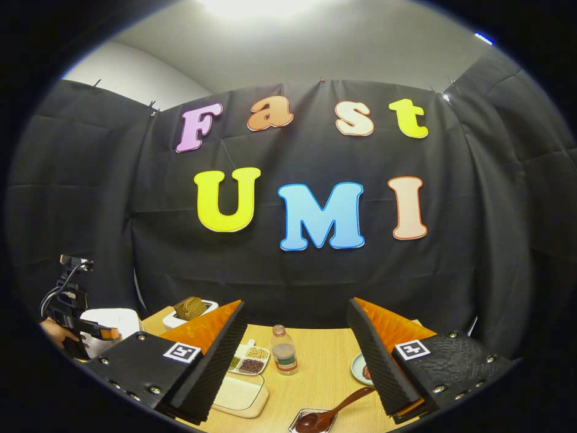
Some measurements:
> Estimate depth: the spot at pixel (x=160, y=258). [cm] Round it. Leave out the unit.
83
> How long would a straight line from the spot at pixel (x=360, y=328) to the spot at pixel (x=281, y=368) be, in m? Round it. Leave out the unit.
0.44
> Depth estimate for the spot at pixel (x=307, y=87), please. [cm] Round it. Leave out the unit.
84
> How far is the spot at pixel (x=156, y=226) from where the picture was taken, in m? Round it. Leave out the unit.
0.84
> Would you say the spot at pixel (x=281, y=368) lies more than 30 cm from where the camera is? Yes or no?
yes
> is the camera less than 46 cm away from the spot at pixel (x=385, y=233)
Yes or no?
no
